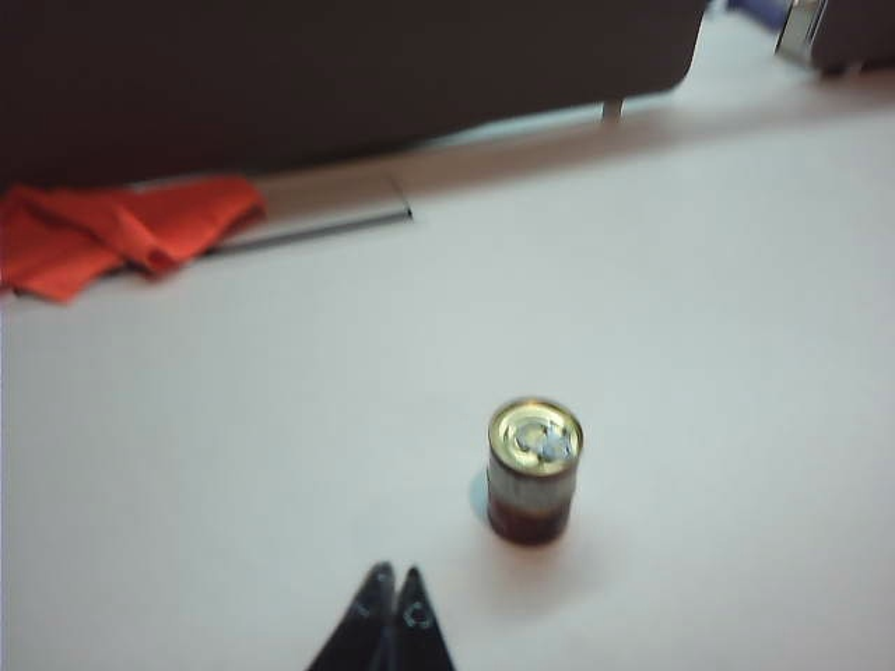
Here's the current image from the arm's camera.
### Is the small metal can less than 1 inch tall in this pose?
no

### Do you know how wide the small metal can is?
1.9 inches

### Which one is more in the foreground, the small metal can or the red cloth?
the small metal can

